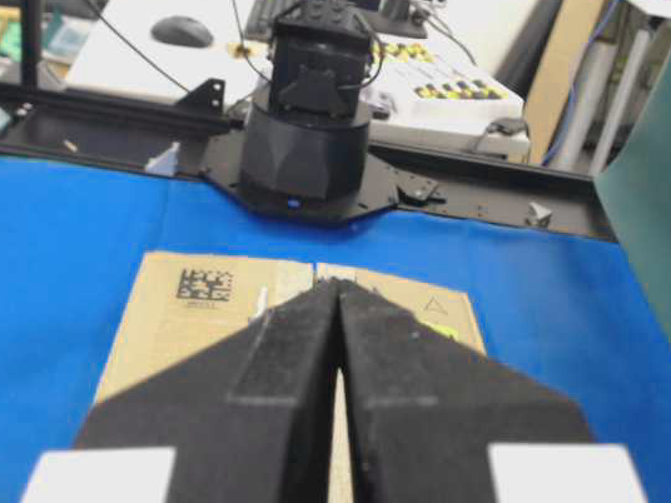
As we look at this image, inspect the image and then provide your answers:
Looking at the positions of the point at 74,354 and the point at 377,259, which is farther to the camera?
the point at 377,259

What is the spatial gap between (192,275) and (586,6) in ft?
8.11

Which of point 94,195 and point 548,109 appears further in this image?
point 548,109

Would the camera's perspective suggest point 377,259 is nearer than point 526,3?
Yes

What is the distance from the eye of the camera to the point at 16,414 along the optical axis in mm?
517

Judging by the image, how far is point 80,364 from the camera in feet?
1.86

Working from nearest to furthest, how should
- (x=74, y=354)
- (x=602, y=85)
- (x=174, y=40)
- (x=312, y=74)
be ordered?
(x=74, y=354) → (x=312, y=74) → (x=174, y=40) → (x=602, y=85)

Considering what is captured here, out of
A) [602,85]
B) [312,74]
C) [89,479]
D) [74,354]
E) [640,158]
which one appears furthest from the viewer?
[602,85]

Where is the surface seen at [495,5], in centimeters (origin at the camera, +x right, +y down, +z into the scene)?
(53.6, -82.6, 274.6)

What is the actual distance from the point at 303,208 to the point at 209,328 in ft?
1.17

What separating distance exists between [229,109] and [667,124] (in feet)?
1.63

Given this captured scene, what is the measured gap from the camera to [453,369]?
3.41 inches

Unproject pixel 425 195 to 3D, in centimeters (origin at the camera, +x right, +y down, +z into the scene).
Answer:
(9.6, -6.0, 87.4)

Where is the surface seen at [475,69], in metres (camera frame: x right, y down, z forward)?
(0.234, -0.306, 1.372)

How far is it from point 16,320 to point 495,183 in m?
0.57

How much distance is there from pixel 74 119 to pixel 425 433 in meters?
0.93

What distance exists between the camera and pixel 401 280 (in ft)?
1.68

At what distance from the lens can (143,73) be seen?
3.714 ft

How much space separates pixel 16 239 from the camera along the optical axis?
691 millimetres

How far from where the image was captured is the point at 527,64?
2801 millimetres

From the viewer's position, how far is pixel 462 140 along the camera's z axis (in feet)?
3.90

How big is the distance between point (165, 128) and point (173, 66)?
25.7 centimetres

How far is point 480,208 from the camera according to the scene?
0.89 metres
